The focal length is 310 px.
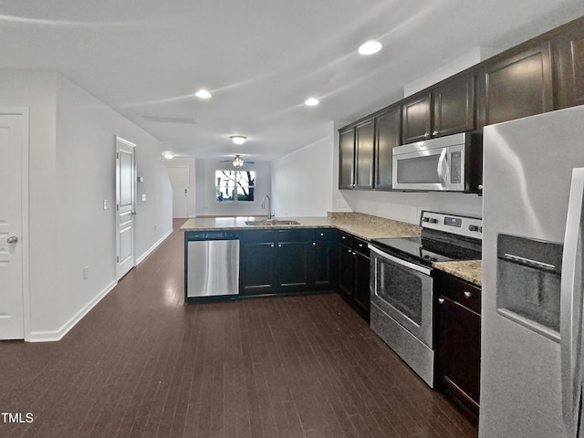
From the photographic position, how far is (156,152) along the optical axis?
6738 millimetres

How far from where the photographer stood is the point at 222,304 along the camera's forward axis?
3.80 metres

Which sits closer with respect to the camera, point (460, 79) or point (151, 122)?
point (460, 79)

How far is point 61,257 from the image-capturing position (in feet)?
9.55

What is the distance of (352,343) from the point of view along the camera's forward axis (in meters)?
2.82

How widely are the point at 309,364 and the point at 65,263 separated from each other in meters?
2.47

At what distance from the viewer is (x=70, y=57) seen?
2.47m

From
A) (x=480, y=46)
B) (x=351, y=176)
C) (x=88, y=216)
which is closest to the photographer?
(x=480, y=46)

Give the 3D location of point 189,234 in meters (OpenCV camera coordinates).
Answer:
(-1.21, 0.19, 3.69)

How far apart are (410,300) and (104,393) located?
2234 mm

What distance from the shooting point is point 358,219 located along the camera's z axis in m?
4.65

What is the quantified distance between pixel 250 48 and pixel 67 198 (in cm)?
223

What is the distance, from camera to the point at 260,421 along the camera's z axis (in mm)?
1868

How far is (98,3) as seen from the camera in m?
1.76

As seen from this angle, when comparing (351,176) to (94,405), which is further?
(351,176)

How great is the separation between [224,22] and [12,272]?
2.81m

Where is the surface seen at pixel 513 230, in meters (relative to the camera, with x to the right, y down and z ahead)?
(0.95, 0.05, 1.35)

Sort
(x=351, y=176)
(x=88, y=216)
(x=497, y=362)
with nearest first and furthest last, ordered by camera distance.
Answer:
1. (x=497, y=362)
2. (x=88, y=216)
3. (x=351, y=176)

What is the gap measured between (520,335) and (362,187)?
9.13ft

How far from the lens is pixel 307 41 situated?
86.9 inches

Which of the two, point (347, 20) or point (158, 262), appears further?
point (158, 262)

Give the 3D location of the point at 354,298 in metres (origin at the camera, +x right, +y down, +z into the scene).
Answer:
(0.70, 0.90, 3.52)

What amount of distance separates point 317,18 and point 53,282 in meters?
3.07
